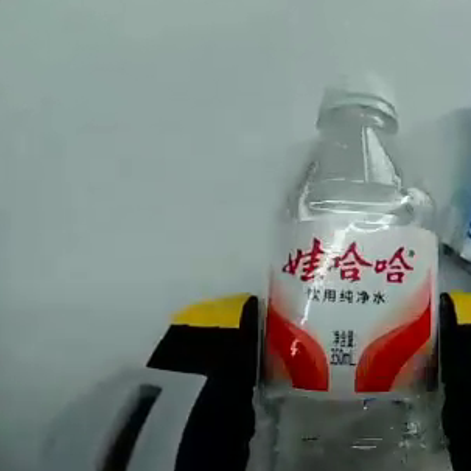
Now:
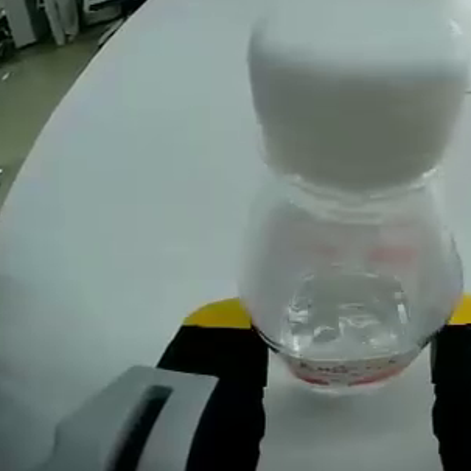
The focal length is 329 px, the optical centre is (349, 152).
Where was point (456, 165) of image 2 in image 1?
[363, 19]
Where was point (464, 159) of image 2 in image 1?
[375, 12]
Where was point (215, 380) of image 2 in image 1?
on the gripper
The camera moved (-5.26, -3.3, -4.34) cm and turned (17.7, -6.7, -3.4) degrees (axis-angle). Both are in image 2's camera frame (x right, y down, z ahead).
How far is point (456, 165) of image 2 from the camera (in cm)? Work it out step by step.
In image 1: (363, 19)
Lens distortion: too large to triangulate
Estimated depth ≈ 27.4 cm
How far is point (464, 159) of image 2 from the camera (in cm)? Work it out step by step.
In image 1: (375, 12)
Lens distortion: too large to triangulate
Estimated depth ≈ 28.0 cm
